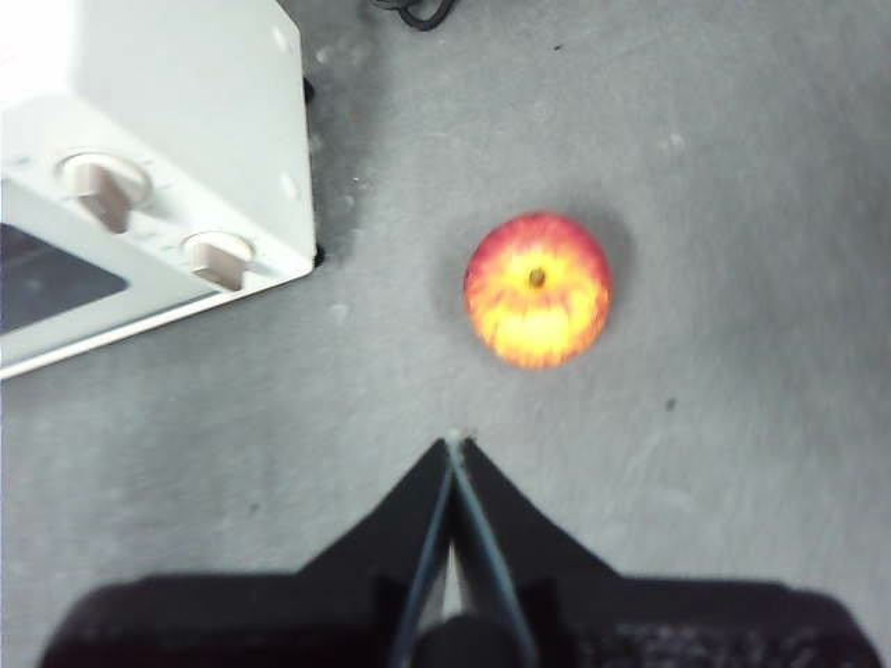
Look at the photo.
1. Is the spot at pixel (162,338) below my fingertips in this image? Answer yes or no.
No
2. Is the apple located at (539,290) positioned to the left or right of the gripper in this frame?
Right!
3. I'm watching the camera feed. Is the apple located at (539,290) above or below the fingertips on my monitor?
Above
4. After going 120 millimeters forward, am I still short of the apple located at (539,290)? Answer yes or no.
Yes
